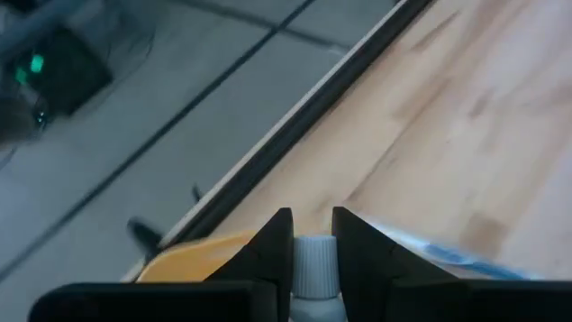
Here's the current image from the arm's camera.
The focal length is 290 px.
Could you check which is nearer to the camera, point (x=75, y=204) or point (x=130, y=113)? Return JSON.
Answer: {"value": "point (x=75, y=204)"}
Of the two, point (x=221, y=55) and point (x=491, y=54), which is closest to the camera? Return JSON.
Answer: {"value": "point (x=491, y=54)"}
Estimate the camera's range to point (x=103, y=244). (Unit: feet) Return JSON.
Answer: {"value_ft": 5.0}
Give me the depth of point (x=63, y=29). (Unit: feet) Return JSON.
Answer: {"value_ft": 6.6}
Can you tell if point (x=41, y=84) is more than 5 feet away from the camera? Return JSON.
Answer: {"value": true}
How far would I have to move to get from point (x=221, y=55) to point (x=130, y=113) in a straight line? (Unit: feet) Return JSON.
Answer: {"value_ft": 2.6}
